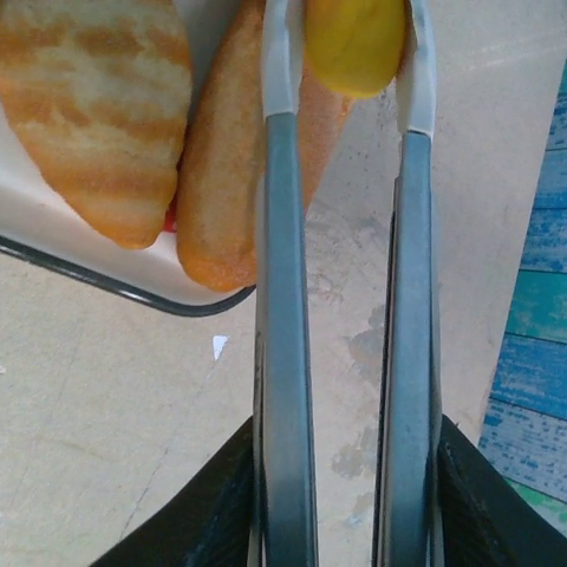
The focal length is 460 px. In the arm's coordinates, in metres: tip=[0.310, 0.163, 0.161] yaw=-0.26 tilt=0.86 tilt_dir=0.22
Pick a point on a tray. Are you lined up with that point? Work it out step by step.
Tray: pixel (82, 281)
Where the gripper would land if it went straight down: (98, 325)
Error right in the picture ≈ -0.010 m
Error up in the picture ≈ 0.022 m
Picture right, in the arm's axes = (cos(yaw), sin(yaw)) = (cos(-0.26), sin(-0.26)) = (0.966, -0.257)
Picture up, in the arm's axes = (-sin(yaw), cos(yaw)) = (0.257, 0.966)
Move = error right × picture right + error up × picture up = -0.010 × (0.966, -0.257) + 0.022 × (0.257, 0.966) = (-0.004, 0.024) m
Target = tip + move = (0.310, 0.163) + (-0.004, 0.024) = (0.306, 0.187) m
Length of the move = √((-0.004)² + 0.024²) = 0.024 m
Lined up (within 0.02 m)? 0.024 ≥ 0.02, so no
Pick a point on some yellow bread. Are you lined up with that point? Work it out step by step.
Yellow bread: pixel (353, 41)
Where the gripper would land if it went straight down: (98, 325)
Error right in the picture ≈ 0.020 m
Error up in the picture ≈ 0.088 m
Picture right, in the arm's axes = (cos(yaw), sin(yaw)) = (cos(-0.26), sin(-0.26)) = (0.966, -0.257)
Picture up, in the arm's axes = (-sin(yaw), cos(yaw)) = (0.257, 0.966)
Move = error right × picture right + error up × picture up = 0.020 × (0.966, -0.257) + 0.088 × (0.257, 0.966) = (0.042, 0.080) m
Target = tip + move = (0.310, 0.163) + (0.042, 0.080) = (0.352, 0.243) m
Length of the move = √(0.042² + 0.080²) = 0.090 m
Lined up (within 0.02 m)? 0.090 ≥ 0.02, so no
